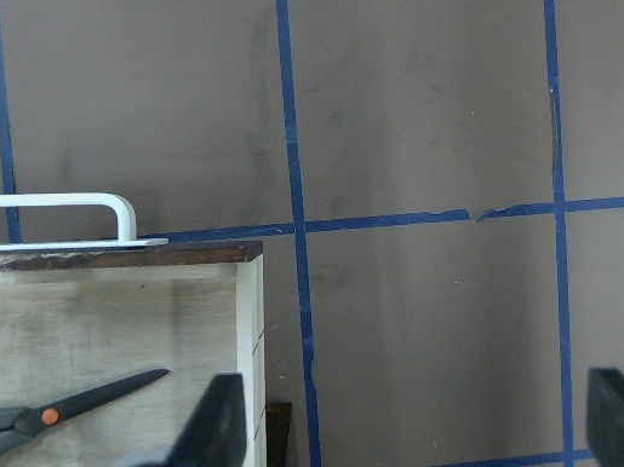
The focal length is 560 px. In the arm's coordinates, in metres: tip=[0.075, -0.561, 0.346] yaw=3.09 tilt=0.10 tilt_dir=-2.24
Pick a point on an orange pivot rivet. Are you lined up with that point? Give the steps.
Orange pivot rivet: pixel (50, 415)
Spot straight below the gripper: (361, 237)
Error right in the picture ≈ -0.212 m
Error up in the picture ≈ -0.098 m
Picture right, in the arm's axes = (cos(yaw), sin(yaw)) = (cos(3.09), sin(3.09)) = (-0.999, 0.052)
Picture up, in the arm's axes = (-sin(yaw), cos(yaw)) = (-0.052, -0.999)
Move = error right · picture right + error up · picture up = -0.212 · (-0.999, 0.052) + (-0.098) · (-0.052, -0.999) = (0.217, 0.087) m
New position = tip + move = (0.075, -0.561) + (0.217, 0.087) = (0.292, -0.474) m
Distance to move = √(0.217² + 0.087²) = 0.234 m
Lined up (within 0.02 m)? 0.234 ≥ 0.02, so no
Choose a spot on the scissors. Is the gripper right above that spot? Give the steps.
Scissors: pixel (10, 427)
Spot straight below the gripper: (361, 237)
Error right in the picture ≈ -0.238 m
Error up in the picture ≈ -0.105 m
Picture right, in the arm's axes = (cos(yaw), sin(yaw)) = (cos(3.09), sin(3.09)) = (-0.999, 0.052)
Picture up, in the arm's axes = (-sin(yaw), cos(yaw)) = (-0.052, -0.999)
Move = error right · picture right + error up · picture up = -0.238 · (-0.999, 0.052) + (-0.105) · (-0.052, -0.999) = (0.243, 0.093) m
New position = tip + move = (0.075, -0.561) + (0.243, 0.093) = (0.318, -0.468) m
Distance to move = √(0.243² + 0.093²) = 0.260 m
Lined up (within 0.02 m)? 0.260 ≥ 0.02, so no
